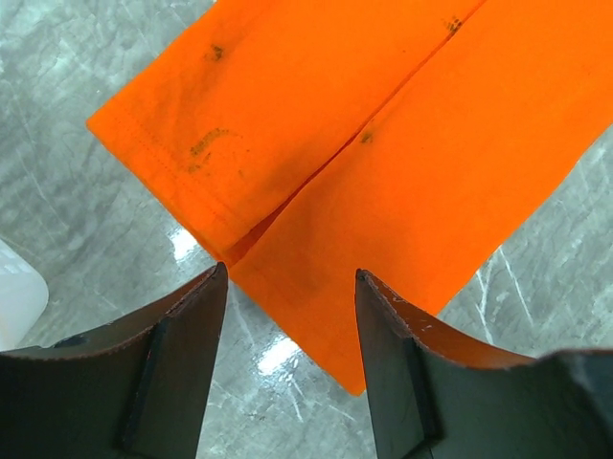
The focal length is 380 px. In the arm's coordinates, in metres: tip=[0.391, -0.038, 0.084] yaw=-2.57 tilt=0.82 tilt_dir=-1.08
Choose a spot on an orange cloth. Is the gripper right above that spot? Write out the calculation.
Orange cloth: at (322, 139)
Going straight down, the gripper lands at: (285, 255)
Error right in the image ≈ 0.020 m
Error up in the image ≈ 0.066 m
Image right, in the arm's axes = (cos(yaw), sin(yaw)) = (cos(-2.57), sin(-2.57)) = (-0.841, -0.541)
Image up, in the arm's axes = (-sin(yaw), cos(yaw)) = (0.541, -0.841)
Move = error right · image right + error up · image up = 0.020 · (-0.841, -0.541) + 0.066 · (0.541, -0.841) = (0.019, -0.066) m
Goal = tip + move = (0.391, -0.038) + (0.019, -0.066) = (0.410, -0.104) m
Length of the move = √(0.019² + (-0.066)²) = 0.069 m
Lined up (within 0.02 m)? 0.069 ≥ 0.02, so no
